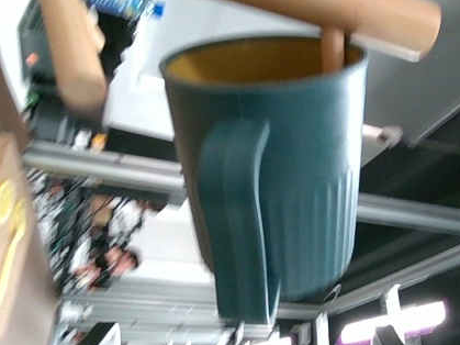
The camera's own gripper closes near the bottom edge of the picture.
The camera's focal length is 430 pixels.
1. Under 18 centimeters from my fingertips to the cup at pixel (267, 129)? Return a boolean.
True
